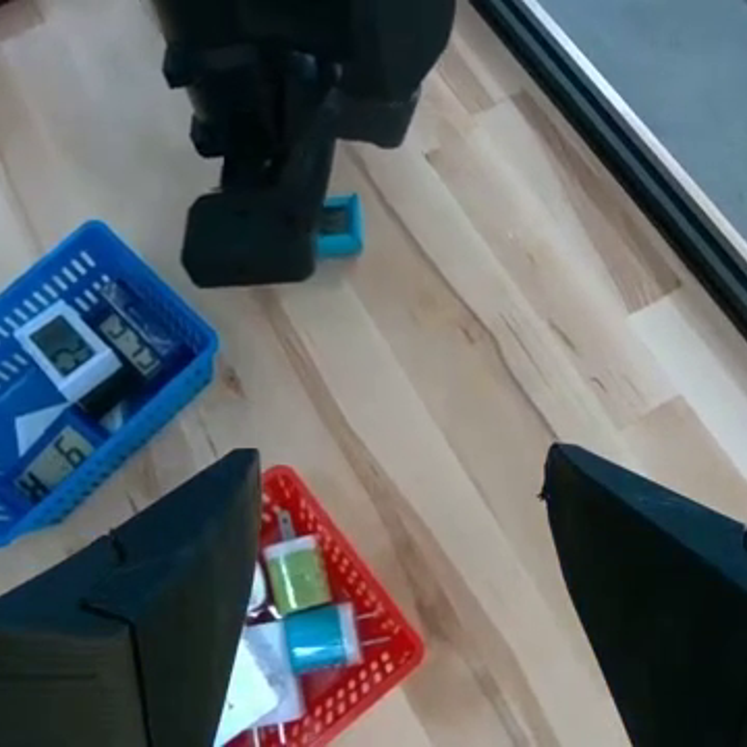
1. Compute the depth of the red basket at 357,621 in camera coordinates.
34cm
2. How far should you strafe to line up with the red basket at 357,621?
left: 1cm
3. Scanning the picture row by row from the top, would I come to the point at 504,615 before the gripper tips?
no
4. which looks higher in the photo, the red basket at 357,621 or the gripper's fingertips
the gripper's fingertips
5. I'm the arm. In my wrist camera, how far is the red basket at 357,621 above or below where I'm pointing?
down: 18cm
